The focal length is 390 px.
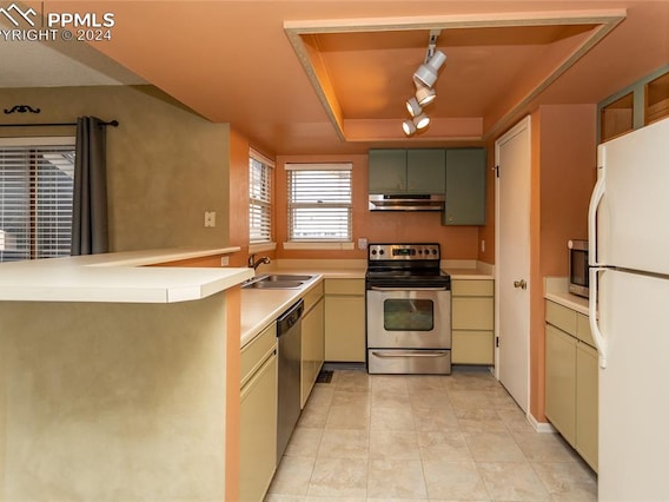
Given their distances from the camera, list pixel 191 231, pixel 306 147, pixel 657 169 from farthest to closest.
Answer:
pixel 306 147
pixel 191 231
pixel 657 169

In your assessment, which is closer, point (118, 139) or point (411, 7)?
point (411, 7)

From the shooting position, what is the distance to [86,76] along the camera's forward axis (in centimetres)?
286

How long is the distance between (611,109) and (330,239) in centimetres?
273

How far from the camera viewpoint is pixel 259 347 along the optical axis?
66.6 inches

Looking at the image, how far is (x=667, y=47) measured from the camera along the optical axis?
5.69ft

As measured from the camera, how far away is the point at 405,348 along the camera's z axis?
140 inches

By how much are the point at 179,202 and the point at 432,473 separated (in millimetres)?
2485

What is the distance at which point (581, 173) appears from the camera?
2523 millimetres

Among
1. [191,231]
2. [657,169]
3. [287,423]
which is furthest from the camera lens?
[191,231]

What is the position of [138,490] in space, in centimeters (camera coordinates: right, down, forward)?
(-66, 80, 134)

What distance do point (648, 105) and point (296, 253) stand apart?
127 inches

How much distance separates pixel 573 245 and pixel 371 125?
1957 mm

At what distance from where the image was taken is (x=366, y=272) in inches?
149

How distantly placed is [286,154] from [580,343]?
3.23 m

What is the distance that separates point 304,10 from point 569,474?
8.46 ft

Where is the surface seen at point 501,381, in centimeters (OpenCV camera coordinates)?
(143, 112, 335)

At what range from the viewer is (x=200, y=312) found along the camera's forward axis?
1314 millimetres

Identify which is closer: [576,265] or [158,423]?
[158,423]

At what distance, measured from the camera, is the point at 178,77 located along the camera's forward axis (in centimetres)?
207

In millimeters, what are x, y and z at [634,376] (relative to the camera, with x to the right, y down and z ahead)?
(1061, 444, 1368)

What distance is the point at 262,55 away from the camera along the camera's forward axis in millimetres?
1845

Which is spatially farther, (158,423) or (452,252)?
(452,252)
